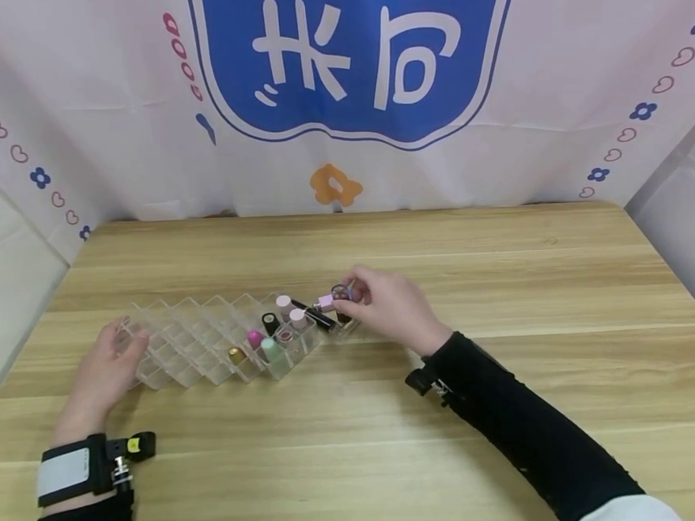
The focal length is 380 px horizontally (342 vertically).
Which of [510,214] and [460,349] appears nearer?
[460,349]

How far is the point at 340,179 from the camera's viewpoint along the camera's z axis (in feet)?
2.138

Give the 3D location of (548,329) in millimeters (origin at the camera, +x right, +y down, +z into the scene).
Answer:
(293, 111, 544)

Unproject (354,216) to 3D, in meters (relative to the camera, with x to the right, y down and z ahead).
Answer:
(0.013, -0.092, 0.720)

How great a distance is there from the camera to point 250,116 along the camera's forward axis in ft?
1.737

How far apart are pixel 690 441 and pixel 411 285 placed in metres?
0.384

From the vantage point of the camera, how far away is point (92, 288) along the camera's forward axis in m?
0.616

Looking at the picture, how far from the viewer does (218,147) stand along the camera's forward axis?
600 millimetres

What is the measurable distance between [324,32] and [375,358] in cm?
45.9

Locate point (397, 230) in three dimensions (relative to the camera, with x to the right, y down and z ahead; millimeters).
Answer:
(91, -61, 692)

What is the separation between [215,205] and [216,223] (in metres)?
0.039

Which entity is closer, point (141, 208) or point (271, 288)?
point (271, 288)

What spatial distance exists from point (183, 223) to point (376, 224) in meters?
0.362

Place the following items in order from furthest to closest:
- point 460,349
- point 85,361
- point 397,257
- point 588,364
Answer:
1. point 397,257
2. point 588,364
3. point 85,361
4. point 460,349

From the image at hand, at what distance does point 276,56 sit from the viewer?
0.474 meters

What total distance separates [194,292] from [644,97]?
77.9 centimetres

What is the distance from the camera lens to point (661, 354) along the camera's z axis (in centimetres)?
51.7

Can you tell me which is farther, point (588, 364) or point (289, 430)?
point (588, 364)

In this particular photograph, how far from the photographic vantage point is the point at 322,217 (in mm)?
720

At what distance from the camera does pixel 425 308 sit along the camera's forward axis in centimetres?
43.0

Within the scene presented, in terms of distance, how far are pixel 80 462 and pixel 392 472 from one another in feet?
1.032

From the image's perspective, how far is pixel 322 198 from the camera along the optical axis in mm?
693

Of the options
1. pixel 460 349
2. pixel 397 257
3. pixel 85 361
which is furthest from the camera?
pixel 397 257
